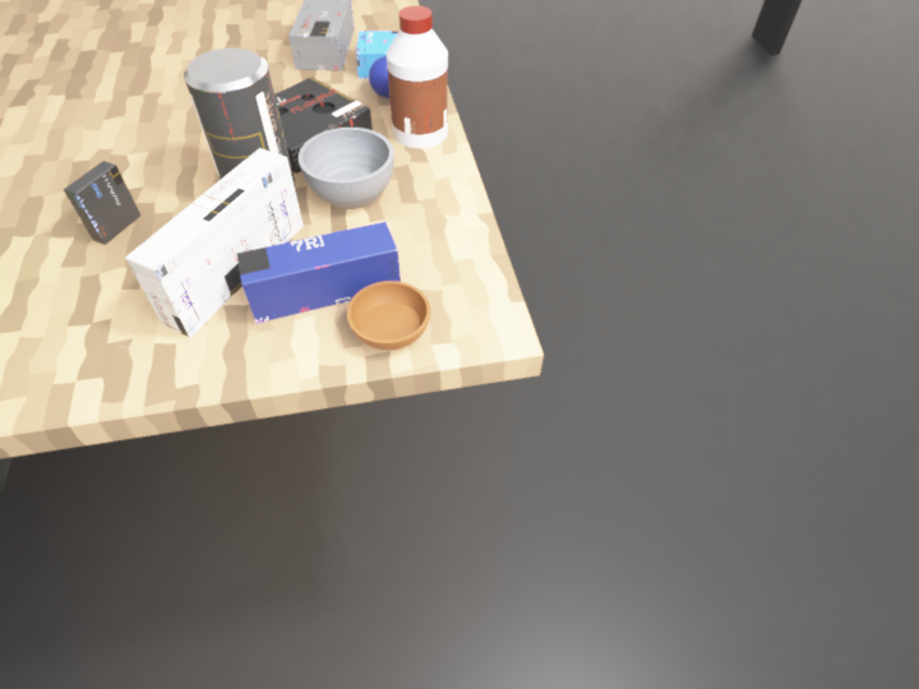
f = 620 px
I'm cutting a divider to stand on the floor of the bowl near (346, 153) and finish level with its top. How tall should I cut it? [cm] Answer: 3.6 centimeters.
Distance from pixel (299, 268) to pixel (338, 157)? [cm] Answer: 18.0 centimeters.
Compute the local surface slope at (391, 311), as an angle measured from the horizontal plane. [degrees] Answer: 0°.
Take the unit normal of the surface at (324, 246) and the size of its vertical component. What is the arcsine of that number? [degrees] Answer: 90°.
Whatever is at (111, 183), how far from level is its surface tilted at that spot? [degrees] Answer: 90°.
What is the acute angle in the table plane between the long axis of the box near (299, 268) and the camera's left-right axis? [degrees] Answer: 19°.
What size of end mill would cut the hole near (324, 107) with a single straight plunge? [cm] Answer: 2.3 centimeters.
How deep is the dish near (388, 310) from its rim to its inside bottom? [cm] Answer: 1.6 centimeters.
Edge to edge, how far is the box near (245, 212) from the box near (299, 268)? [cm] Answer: 1.0 centimeters.
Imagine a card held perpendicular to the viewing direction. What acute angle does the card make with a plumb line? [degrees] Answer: 51°.
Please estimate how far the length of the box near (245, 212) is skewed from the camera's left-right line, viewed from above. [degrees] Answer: 63°.
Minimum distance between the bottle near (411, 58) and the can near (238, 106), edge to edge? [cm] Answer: 11.7 centimeters.
